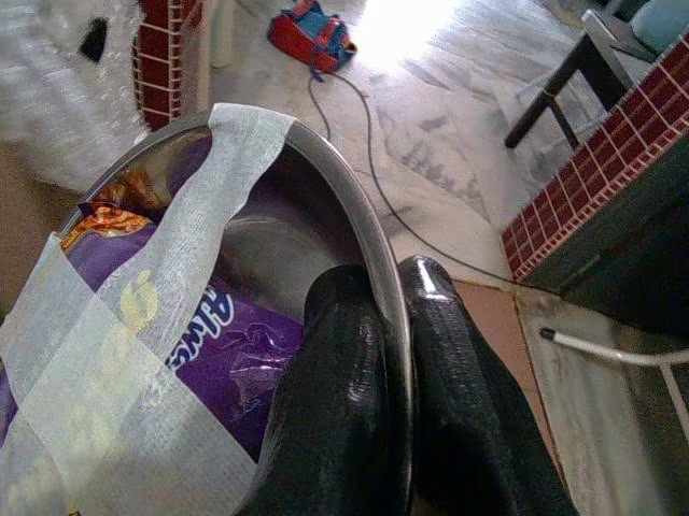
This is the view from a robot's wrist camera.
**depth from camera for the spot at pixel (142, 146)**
14.9 cm

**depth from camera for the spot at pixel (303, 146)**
10.5 cm

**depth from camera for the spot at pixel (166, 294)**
10.6 cm

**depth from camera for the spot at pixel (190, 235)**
11.1 cm

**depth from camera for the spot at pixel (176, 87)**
72.2 cm

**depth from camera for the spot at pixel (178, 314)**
10.3 cm

